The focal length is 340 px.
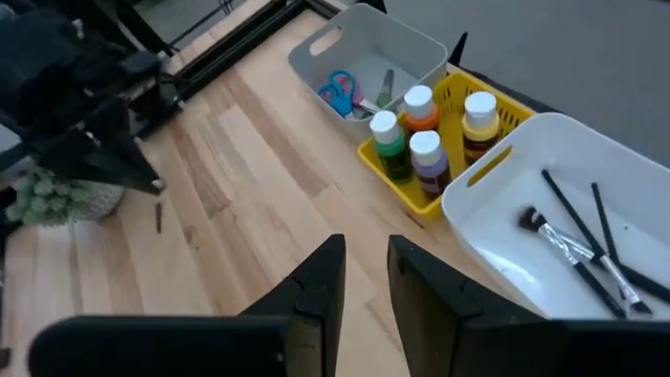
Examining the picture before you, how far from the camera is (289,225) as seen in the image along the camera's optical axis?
0.438 metres

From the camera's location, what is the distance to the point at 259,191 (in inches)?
19.03

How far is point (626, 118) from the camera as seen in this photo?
1.210 meters

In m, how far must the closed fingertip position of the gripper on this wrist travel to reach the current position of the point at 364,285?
0.273

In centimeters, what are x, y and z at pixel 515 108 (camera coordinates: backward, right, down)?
(-34.9, 18.6, -8.4)

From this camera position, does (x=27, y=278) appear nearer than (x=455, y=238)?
No

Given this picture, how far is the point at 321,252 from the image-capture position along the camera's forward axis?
0.089 meters

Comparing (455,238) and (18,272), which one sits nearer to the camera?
(455,238)

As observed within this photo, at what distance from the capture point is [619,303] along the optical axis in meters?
0.278

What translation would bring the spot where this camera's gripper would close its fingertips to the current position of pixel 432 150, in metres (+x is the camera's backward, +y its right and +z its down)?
(-0.192, 0.076, -0.053)

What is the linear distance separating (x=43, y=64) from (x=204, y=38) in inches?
23.39

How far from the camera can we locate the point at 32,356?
0.119 ft

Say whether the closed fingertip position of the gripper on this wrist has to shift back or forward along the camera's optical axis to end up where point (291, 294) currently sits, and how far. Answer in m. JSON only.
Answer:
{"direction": "back", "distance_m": 0.043}

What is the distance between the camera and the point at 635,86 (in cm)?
125.9

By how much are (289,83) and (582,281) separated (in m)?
0.487

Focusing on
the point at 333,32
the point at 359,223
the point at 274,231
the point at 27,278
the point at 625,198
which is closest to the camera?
the point at 625,198

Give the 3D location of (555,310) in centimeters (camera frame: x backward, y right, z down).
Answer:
(-29.7, 19.4, 10.7)

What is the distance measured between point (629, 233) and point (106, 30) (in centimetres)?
100.5

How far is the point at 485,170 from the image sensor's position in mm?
323

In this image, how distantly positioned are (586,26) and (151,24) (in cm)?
305.0

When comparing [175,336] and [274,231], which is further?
[274,231]

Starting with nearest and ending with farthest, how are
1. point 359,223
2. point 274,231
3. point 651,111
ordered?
point 359,223 → point 274,231 → point 651,111

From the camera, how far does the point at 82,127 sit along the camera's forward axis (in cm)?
26.2

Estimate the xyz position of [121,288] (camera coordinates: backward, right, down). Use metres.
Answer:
(-0.480, -0.304, 0.141)

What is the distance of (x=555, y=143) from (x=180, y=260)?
473 mm

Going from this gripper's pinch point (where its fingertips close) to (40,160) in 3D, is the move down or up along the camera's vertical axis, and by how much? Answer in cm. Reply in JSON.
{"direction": "up", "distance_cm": 3.9}

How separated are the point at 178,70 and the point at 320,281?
0.739m
